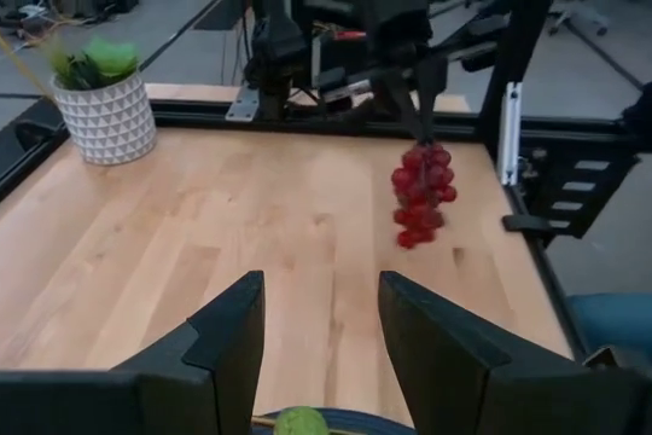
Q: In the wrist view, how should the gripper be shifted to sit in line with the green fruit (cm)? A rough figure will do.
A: left 0 / down 10
